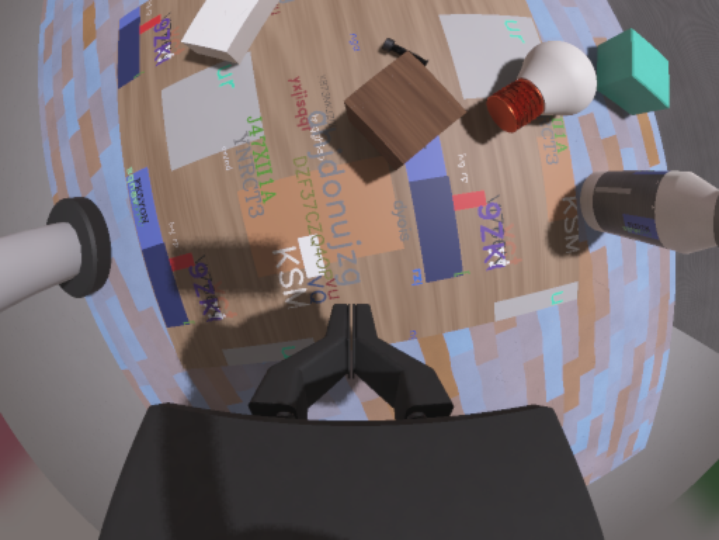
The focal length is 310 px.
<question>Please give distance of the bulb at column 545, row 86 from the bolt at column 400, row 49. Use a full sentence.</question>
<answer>The Euclidean distance from the bulb at column 545, row 86 to the bolt at column 400, row 49 measures 90mm.</answer>
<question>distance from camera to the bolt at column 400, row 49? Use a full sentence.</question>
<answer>In this image, the depth of the bolt at column 400, row 49 is roughly 155mm.</answer>
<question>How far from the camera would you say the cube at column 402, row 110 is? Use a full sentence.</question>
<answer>The cube at column 402, row 110 lies at roughly 133mm from the camera.</answer>
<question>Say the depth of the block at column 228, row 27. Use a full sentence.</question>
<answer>The block at column 228, row 27 appears at a camera distance of 137mm.</answer>
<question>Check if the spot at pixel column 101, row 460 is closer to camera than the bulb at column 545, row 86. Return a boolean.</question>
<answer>False</answer>
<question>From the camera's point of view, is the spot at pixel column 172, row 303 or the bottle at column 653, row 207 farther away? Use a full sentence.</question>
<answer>Between the spot at pixel column 172, row 303 and the bottle at column 653, row 207, the one that lies farther from the camera is the spot at pixel column 172, row 303.</answer>
